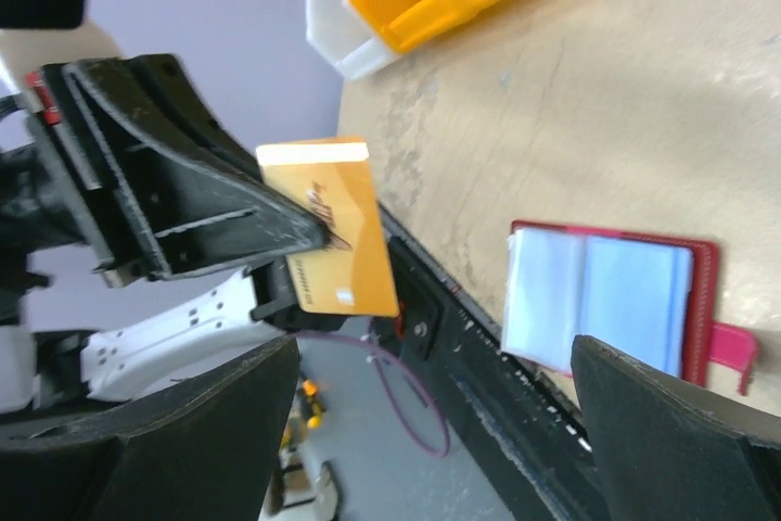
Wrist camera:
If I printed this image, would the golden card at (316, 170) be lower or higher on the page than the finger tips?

Higher

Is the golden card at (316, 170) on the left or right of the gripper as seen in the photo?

Left

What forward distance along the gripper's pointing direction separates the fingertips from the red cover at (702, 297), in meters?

About 0.070 meters

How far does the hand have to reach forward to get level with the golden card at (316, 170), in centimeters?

About 8.6 centimeters

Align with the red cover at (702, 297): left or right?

Right

